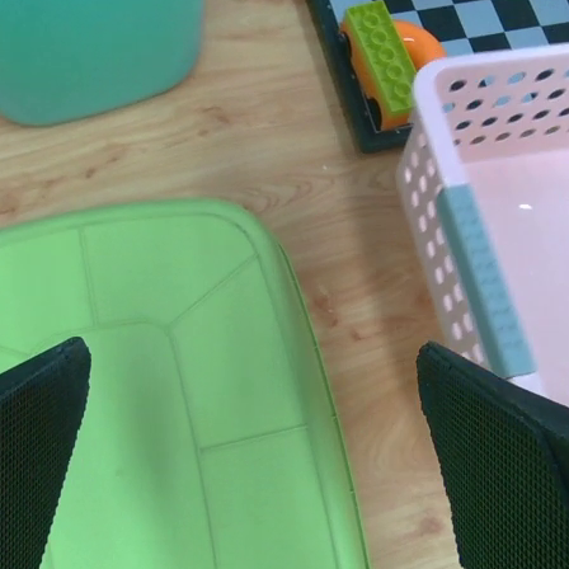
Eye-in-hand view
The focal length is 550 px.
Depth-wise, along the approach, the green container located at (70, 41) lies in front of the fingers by 25.3 centimetres.
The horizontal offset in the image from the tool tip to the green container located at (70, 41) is 12.0 centimetres left.
